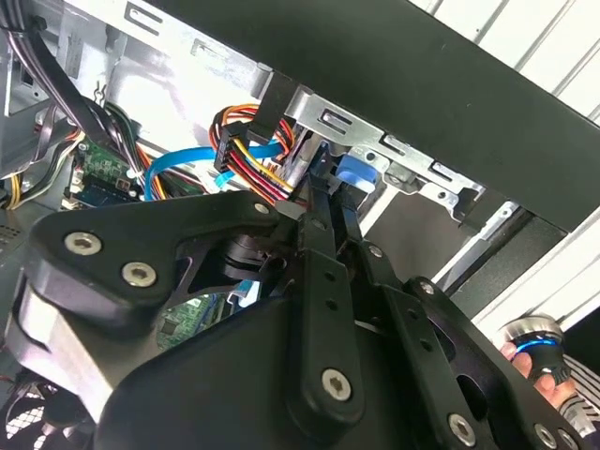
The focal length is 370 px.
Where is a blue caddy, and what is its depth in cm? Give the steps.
Position in the image: (355, 177)
Endpoints: (338, 164), (376, 183)
Size in the image = √((376 − 338)² + (183 − 164)²) = 42 px
Real size ≈ 1.7 cm
Distance = focal length × real size ÷ size in the image = 370 × 1.7 ÷ 42 = 15.0 cm
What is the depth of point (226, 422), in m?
0.060
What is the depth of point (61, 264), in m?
0.068
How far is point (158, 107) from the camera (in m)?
0.301
